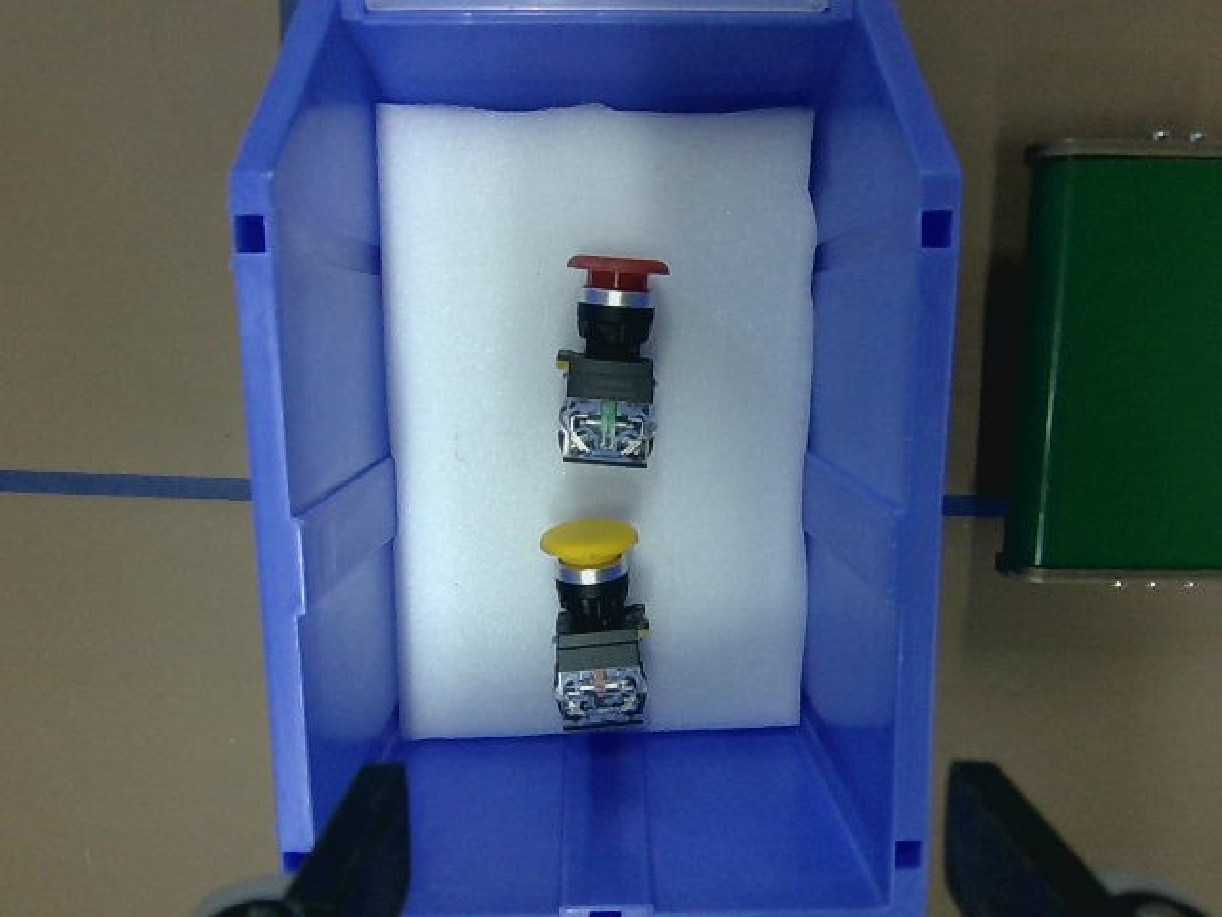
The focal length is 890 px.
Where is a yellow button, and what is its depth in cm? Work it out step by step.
Pixel: (583, 543)
Endpoints: (541, 543), (634, 543)
Size in the image = 634 - 541 = 93 px
Real size ~ 3.7 cm
Depth = focal length * real size / size in the image = 890 * 3.7 / 93 = 35.4 cm
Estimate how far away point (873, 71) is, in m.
0.282
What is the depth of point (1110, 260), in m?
0.317
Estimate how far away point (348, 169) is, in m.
0.310
